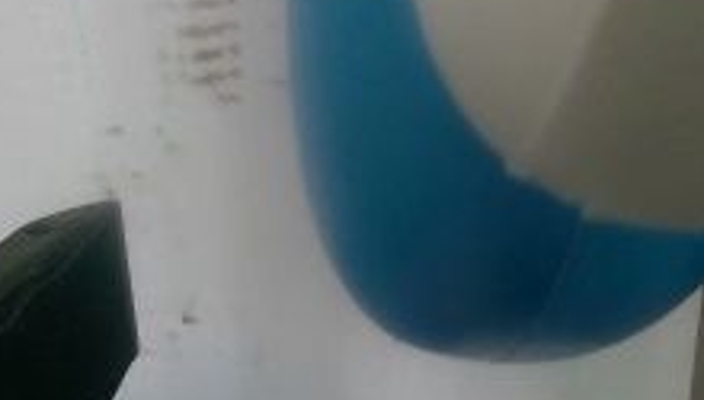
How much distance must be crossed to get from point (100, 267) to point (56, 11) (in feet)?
0.927

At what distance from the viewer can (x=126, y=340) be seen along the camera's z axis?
9.7cm

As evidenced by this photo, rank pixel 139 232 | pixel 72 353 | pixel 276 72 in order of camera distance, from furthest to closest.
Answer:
pixel 139 232
pixel 276 72
pixel 72 353

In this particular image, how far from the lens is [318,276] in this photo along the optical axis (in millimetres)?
351

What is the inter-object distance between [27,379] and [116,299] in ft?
0.069

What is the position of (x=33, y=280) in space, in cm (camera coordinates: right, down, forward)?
(-3.5, 0.9, 7.7)

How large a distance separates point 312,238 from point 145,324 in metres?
0.103

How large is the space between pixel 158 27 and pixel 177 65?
2.0 cm

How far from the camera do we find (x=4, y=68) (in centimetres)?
34.2

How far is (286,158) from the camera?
1.109ft

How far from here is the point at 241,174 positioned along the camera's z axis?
13.48 inches

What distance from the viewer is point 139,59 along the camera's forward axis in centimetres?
33.3

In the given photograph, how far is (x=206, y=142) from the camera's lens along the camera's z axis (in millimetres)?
340

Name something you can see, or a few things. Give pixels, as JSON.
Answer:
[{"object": "blue shoulder", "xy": [401, 196]}]

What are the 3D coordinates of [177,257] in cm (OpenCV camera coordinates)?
(-8.8, 2.9, 35.7)

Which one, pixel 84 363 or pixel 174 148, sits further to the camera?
pixel 174 148

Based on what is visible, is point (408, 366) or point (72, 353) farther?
point (408, 366)

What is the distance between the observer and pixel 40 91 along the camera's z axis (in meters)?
0.343
